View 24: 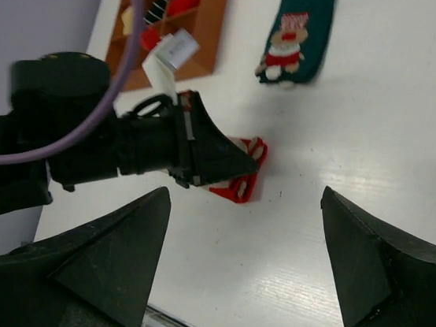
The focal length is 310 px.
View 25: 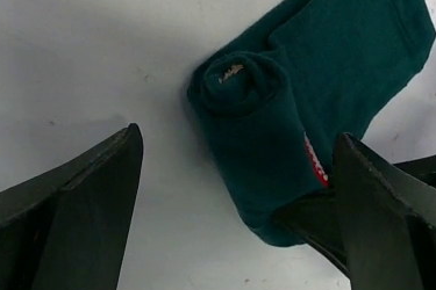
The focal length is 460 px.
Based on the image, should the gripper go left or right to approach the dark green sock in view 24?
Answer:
Right.
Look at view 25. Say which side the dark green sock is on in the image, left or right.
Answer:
Right.
